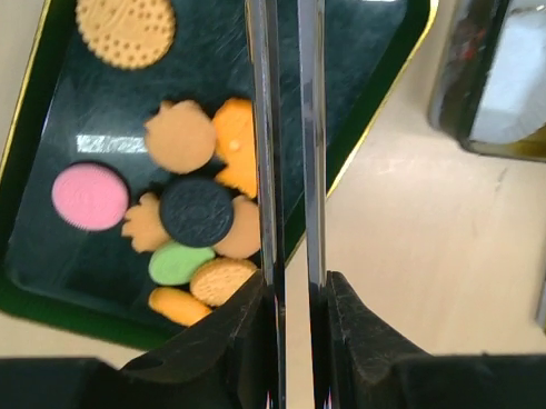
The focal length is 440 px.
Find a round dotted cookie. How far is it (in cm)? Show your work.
Pixel: (125, 10)
Edge pixels: (77, 18), (174, 18)
Span in pixels = 174 − 77 = 97 px
Real span ≈ 4.9 cm
Distance from the camera = focal length × real span / span in pixels = 440 × 4.9 / 97 = 22.2 cm
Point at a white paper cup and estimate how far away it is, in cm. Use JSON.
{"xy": [544, 46], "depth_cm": 27.3}
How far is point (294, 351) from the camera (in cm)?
38.4
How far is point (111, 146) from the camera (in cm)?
26.8
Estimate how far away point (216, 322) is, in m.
0.096
